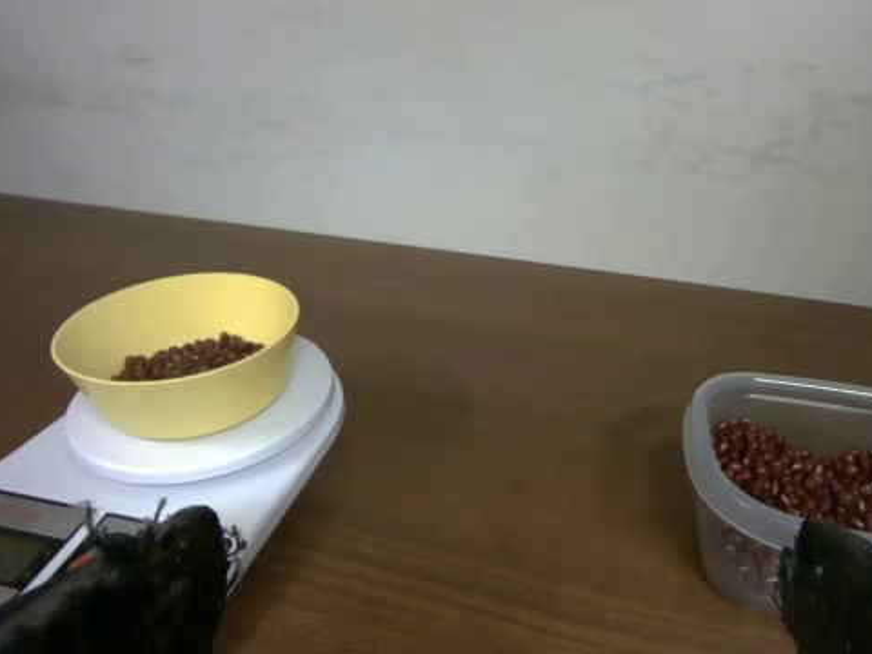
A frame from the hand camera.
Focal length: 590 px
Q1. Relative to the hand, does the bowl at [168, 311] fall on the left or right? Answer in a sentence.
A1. The bowl at [168, 311] lies to the gripper's left.

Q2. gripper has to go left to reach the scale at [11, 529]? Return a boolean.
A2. true

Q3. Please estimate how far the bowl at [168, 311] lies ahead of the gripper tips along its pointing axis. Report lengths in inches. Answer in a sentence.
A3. The approach depth from the fingertips to the bowl at [168, 311] is about 10.2 inches.

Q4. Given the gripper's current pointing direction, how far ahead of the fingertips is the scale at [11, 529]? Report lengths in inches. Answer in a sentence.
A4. Along where the gripper points, the separation between its tips and the scale at [11, 529] is 5.3 inches.

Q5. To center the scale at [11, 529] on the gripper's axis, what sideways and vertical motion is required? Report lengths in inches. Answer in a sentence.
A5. The sideways and vertical offset from the gripper's axis to the scale at [11, 529] is 9.2 inches left and 5.0 inches down.

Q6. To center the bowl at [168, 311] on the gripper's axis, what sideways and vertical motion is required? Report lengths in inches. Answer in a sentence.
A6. The in-plane displacement from the gripper axis to the bowl at [168, 311] amounts to 8.4 inches left and 2.8 inches down.

